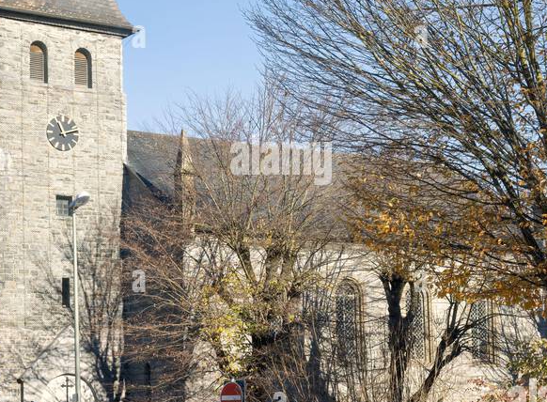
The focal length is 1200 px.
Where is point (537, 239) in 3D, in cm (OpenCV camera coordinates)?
(266, 39, 1210)

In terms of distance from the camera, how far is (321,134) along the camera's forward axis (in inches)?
552

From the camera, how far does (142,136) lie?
4566cm

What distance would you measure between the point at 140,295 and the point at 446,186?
28718 mm

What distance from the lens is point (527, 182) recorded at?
11.4 meters

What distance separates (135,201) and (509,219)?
97.6 ft

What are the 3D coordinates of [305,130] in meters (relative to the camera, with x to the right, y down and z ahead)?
(0.43, -0.95, 16.03)

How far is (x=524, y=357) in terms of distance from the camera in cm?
2128

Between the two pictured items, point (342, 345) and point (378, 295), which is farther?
point (378, 295)

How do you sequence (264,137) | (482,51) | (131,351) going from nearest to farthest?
(482,51), (264,137), (131,351)

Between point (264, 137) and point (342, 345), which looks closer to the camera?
point (342, 345)

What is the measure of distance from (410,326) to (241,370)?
8.25 metres

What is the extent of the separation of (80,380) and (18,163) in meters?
7.52

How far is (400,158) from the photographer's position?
13.0m

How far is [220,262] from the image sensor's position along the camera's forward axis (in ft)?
100

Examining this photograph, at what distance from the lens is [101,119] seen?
42.3 m

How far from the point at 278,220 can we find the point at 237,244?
123 centimetres

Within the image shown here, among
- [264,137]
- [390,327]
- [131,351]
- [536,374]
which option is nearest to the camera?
[536,374]

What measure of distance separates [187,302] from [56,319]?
33.7ft

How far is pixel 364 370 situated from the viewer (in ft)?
59.9

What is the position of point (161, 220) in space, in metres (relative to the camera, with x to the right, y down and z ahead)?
(-3.13, 0.54, 33.55)

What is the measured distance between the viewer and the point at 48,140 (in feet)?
134
